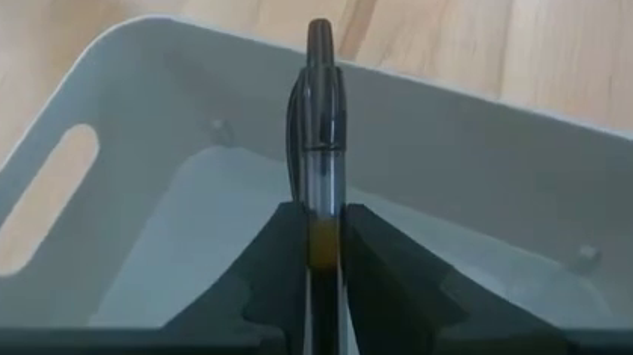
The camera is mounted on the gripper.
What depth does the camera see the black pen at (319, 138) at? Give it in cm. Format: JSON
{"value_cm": 10.2}
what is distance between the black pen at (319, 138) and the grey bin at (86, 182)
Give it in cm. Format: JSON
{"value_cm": 12.6}
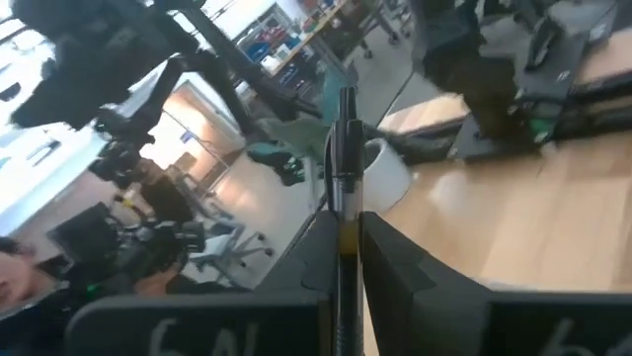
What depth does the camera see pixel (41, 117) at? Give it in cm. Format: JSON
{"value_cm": 27.9}
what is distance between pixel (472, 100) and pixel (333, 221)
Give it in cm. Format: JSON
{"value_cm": 35.1}
